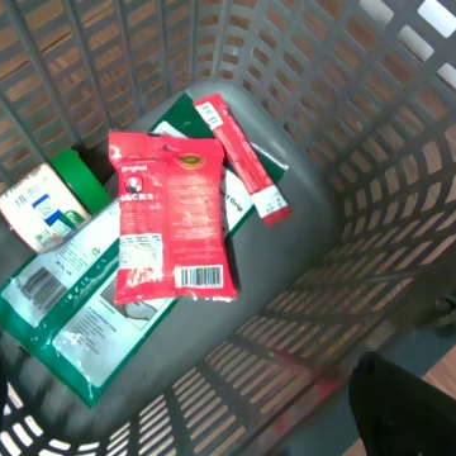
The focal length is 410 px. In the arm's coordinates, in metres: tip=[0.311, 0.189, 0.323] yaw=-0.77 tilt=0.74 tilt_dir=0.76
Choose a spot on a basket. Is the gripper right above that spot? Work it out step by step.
Basket: pixel (398, 95)
Going straight down, the gripper lands at: (161, 352)
Gap right in the picture ≈ 0.166 m
Gap up in the picture ≈ 0.182 m
Picture right, in the arm's axes = (cos(yaw), sin(yaw)) = (cos(-0.77), sin(-0.77)) = (0.718, -0.696)
Picture up, in the arm's axes = (-sin(yaw), cos(yaw)) = (0.696, 0.718)
Move = gap right * picture right + gap up * picture up = 0.166 * (0.718, -0.696) + 0.182 * (0.696, 0.718) = (0.246, 0.015) m
New position = tip + move = (0.311, 0.189) + (0.246, 0.015) = (0.557, 0.204) m
Distance to move = sqrt(0.246^2 + 0.015^2) = 0.246 m
Lined up (within 0.02 m)? 0.246 >= 0.02, so no
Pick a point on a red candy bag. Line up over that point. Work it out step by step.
Red candy bag: pixel (174, 265)
Going straight down, the gripper lands at: (161, 352)
Gap right in the picture ≈ 0.010 m
Gap up in the picture ≈ 0.076 m
Picture right, in the arm's axes = (cos(yaw), sin(yaw)) = (cos(-0.77), sin(-0.77)) = (0.718, -0.696)
Picture up, in the arm's axes = (-sin(yaw), cos(yaw)) = (0.696, 0.718)
Move = gap right * picture right + gap up * picture up = 0.010 * (0.718, -0.696) + 0.076 * (0.696, 0.718) = (0.060, 0.048) m
New position = tip + move = (0.311, 0.189) + (0.060, 0.048) = (0.371, 0.237) m
Distance to move = sqrt(0.060^2 + 0.048^2) = 0.077 m
Lined up before moving (within 0.02 m)? 0.077 >= 0.02, so no
